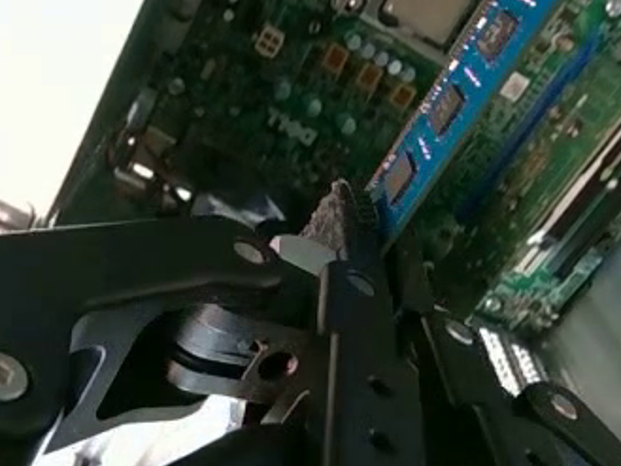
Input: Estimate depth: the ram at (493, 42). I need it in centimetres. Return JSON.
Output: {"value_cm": 15.8}
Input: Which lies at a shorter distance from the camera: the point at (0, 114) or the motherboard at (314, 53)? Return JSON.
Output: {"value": "point at (0, 114)"}
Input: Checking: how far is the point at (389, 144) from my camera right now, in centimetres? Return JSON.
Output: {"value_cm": 37.1}
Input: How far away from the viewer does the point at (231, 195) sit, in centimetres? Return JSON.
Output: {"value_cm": 30.7}
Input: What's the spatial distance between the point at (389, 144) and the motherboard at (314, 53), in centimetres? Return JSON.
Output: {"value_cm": 5.7}
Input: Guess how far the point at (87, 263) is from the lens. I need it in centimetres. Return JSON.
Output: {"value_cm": 9.9}
